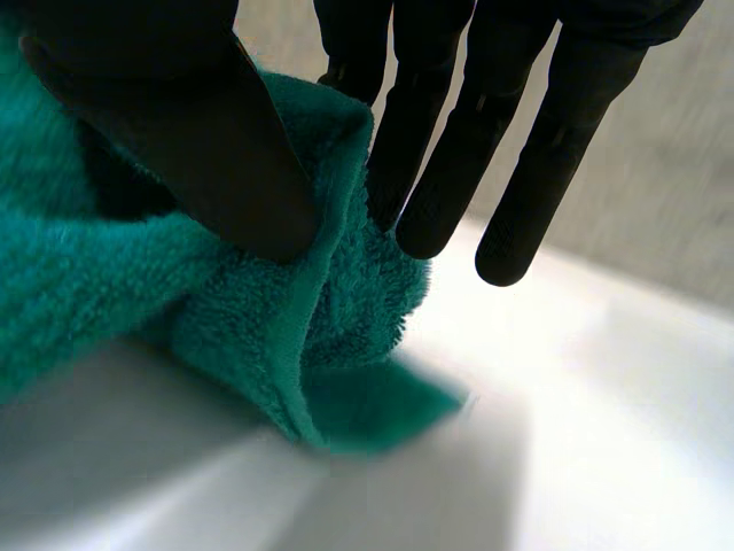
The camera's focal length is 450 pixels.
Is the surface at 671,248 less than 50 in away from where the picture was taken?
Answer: yes
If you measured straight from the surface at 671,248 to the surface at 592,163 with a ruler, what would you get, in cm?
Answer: My estimate is 14.2 cm.
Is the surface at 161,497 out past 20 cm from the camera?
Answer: no
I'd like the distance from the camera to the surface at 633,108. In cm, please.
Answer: Approximately 53.7 cm.
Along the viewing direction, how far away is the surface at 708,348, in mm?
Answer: 401 mm from the camera.
